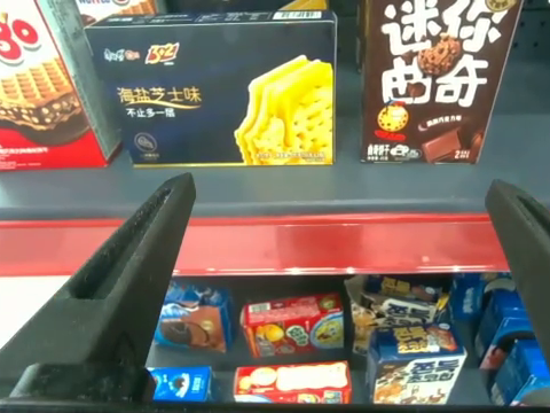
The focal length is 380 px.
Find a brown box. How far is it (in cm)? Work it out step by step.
Position in the image: (438, 79)
Edges: (363, 80), (499, 82)
Size in pixels = sqrt((499 - 363)**2 + (82 - 80)**2) = 136 px
Real size ~ 9.1 cm
Depth = focal length * real size / size in pixels = 380 * 9.1 / 136 = 25.4 cm
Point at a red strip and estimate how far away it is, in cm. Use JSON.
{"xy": [322, 240], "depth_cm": 25.5}
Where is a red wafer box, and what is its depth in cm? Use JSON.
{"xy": [18, 79], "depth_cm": 25.5}
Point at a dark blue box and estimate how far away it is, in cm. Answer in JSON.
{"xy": [213, 85], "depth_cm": 25.4}
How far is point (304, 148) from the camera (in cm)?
28.5
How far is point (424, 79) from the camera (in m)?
0.251
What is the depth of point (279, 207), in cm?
26.0
